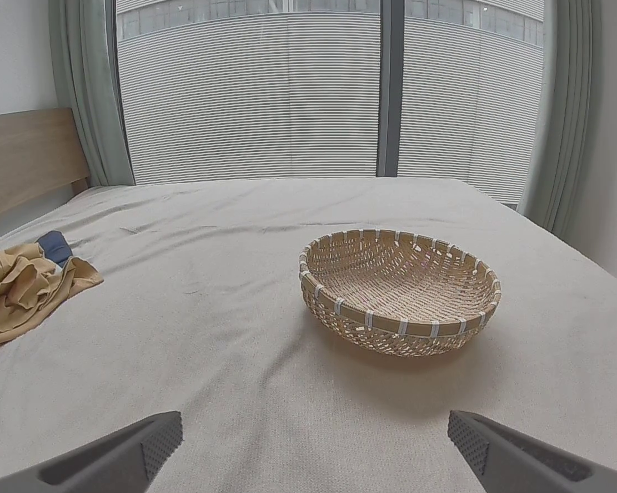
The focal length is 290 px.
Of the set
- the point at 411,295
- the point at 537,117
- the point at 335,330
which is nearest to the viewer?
the point at 335,330

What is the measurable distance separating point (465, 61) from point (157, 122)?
1.595 metres

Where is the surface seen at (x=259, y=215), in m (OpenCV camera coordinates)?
(-0.141, -0.089, 0.823)

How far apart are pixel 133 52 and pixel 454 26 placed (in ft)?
5.311

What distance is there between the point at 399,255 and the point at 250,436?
1.274 ft

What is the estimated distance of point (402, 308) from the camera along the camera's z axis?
0.430 m

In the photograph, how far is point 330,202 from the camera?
93.3cm

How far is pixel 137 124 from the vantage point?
4.554ft

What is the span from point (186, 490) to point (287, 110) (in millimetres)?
1502

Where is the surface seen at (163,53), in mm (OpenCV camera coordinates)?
(-745, -1010, 1252)

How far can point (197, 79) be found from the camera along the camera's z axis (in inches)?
51.76

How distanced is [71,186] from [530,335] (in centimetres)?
184.7

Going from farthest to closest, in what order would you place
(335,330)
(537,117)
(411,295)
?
(537,117)
(411,295)
(335,330)

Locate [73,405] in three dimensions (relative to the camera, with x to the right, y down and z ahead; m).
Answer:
(-0.283, 0.183, 0.252)

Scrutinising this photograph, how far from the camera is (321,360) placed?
1.074 feet

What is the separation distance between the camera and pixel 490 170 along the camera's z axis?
4.498 ft

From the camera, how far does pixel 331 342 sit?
35.6 centimetres

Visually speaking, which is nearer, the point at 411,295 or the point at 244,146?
the point at 411,295

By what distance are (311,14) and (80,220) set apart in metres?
1.353

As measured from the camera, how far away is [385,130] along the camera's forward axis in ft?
4.400

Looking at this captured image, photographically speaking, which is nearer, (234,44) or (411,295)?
(411,295)

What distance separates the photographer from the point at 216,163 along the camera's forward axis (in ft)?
4.867
